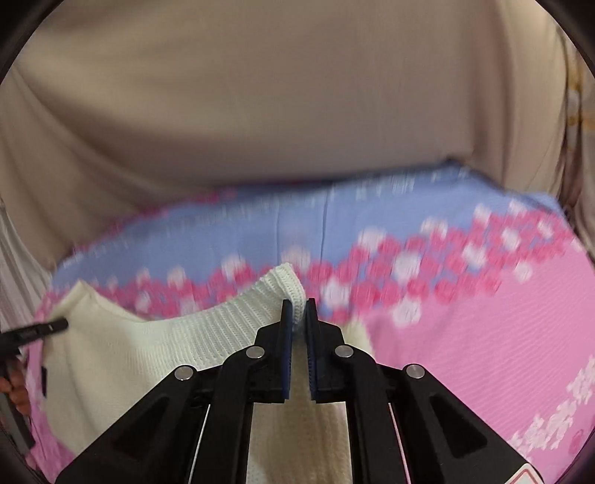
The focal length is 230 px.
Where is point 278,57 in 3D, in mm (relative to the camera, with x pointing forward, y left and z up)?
(207, 23, 233)

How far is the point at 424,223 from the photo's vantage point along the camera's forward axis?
0.289m

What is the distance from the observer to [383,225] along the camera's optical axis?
0.307 metres

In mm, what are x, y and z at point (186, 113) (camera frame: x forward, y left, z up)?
(261, 160, 196)

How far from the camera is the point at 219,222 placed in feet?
1.351

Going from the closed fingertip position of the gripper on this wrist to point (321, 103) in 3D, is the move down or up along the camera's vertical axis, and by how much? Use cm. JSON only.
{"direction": "up", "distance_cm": 22.8}

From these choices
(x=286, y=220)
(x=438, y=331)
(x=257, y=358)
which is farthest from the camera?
(x=286, y=220)

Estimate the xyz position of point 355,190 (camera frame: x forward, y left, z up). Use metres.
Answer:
(0.374, -0.099, 0.100)

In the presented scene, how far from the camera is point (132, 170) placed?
396 mm

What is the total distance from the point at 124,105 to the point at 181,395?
405 mm

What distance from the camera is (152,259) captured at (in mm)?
382

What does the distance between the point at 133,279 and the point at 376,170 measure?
491 mm

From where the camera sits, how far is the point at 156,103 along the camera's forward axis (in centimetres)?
24.2

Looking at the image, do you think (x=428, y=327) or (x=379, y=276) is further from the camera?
(x=379, y=276)

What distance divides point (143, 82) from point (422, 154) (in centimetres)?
45.6

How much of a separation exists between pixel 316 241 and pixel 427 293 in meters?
0.162

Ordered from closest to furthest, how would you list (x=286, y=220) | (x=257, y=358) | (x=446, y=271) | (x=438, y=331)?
1. (x=257, y=358)
2. (x=438, y=331)
3. (x=446, y=271)
4. (x=286, y=220)

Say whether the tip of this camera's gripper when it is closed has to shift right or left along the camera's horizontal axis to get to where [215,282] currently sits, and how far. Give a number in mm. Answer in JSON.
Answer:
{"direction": "left", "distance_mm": 117}

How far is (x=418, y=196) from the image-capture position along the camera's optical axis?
0.326 meters

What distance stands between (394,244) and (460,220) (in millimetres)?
118

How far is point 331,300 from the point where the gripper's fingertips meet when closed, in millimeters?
130

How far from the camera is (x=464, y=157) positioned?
0.304 m

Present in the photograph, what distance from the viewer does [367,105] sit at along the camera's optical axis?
0.256 meters

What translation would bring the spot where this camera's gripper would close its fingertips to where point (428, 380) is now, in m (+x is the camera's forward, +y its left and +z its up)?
(-0.071, -0.043, -0.007)

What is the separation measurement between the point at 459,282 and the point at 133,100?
1.704ft

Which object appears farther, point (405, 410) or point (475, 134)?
point (475, 134)
